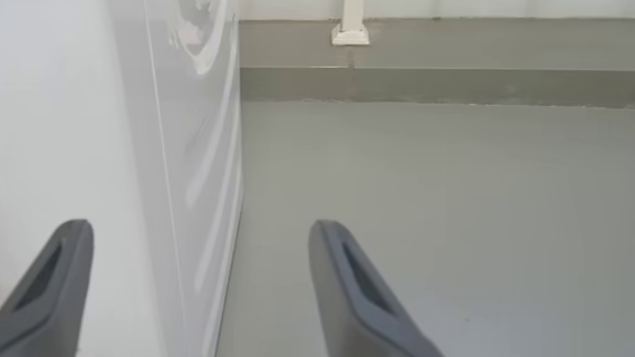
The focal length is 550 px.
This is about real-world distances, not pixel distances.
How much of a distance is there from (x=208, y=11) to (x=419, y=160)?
1.656 feet

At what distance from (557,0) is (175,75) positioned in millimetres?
948

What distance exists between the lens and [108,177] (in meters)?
0.26

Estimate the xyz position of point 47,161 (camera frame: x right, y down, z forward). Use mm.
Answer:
(-132, -8, 251)

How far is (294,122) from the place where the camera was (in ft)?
3.03

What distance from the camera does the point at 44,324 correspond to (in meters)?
0.07

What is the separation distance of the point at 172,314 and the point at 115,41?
7.82 inches

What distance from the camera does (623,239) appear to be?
2.480 ft

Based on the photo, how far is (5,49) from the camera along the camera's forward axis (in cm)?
21.5

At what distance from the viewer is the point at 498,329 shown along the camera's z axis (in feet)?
2.08

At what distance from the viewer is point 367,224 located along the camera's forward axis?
2.450ft

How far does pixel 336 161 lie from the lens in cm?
84.6

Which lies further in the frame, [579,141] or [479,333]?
[579,141]

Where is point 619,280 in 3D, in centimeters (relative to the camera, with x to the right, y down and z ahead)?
(32.9, 11.2, 70.0)

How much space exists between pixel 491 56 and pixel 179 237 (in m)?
0.77

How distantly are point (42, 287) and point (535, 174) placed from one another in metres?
0.84

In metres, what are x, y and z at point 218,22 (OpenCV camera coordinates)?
(-0.085, -0.138, 0.474)

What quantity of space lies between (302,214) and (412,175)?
0.590ft

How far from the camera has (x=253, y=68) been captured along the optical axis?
0.91 m

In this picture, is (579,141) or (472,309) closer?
(472,309)

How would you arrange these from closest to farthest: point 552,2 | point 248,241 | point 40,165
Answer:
point 40,165, point 248,241, point 552,2

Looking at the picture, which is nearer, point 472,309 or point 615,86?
point 472,309

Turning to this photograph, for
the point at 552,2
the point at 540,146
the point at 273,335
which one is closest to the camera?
the point at 273,335
